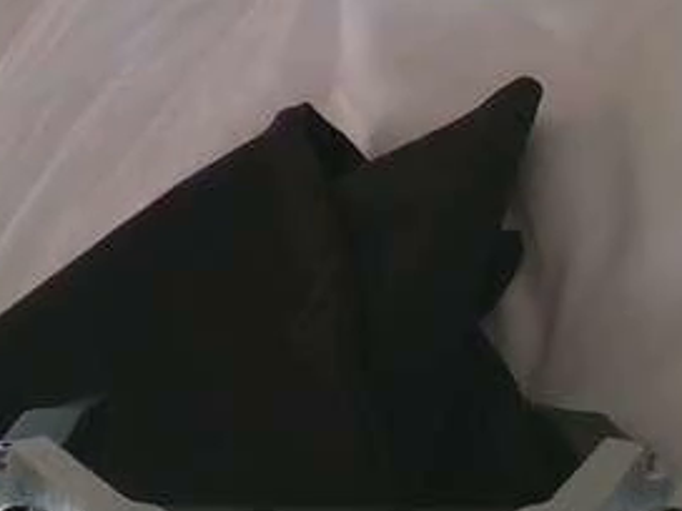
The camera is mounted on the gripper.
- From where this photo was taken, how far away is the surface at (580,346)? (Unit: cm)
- Its depth is about 19.6cm.
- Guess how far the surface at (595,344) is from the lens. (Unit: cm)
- Its depth is about 19.4cm.
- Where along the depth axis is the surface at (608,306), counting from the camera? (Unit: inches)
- It's roughly 7.7in from the lens.
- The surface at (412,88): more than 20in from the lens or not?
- no
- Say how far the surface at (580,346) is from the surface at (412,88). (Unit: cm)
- Just about 13.2cm.
